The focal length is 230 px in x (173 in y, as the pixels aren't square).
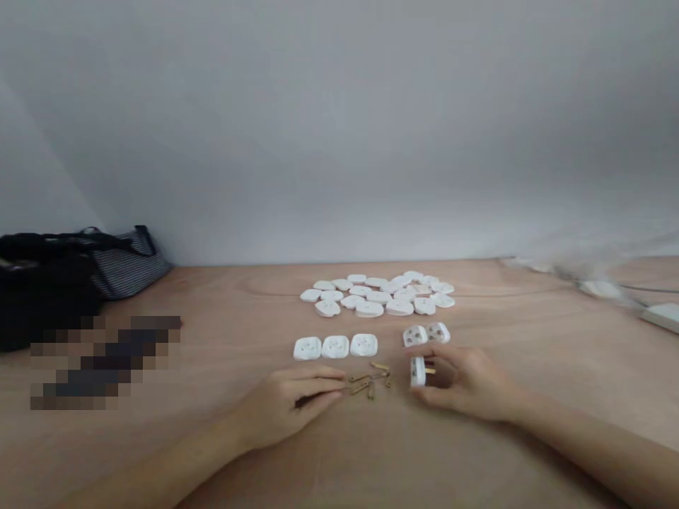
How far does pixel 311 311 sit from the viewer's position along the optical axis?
437 millimetres

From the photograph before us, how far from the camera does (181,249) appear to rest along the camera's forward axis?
1075 millimetres

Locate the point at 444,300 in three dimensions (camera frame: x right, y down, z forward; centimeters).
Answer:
(20.5, 12.1, 42.8)

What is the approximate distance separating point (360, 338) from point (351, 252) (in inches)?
23.52

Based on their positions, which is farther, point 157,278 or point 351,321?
point 157,278

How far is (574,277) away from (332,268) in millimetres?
594

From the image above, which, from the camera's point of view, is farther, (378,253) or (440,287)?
(378,253)

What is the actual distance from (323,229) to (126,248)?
579mm

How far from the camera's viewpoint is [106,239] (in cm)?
54.5

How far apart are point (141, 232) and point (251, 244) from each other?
0.398 metres

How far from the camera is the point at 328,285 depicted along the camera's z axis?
0.531 m

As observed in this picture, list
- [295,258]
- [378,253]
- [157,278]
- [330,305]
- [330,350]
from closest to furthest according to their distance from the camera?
[330,350]
[330,305]
[157,278]
[378,253]
[295,258]

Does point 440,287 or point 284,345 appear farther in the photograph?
point 440,287

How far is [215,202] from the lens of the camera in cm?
101.4

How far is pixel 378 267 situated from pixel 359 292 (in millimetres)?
154

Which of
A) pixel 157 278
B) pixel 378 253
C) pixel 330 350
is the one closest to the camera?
pixel 330 350

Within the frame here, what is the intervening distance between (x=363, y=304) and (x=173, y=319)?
33.9 centimetres

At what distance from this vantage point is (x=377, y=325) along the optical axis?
381mm

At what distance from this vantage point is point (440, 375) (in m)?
0.244

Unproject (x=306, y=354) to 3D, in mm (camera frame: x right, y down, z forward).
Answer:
(-46, 191, 335)

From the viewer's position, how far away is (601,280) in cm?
39.7

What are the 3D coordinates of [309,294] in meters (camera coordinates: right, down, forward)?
(-0.062, 0.115, 0.500)

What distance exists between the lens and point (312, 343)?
0.356m
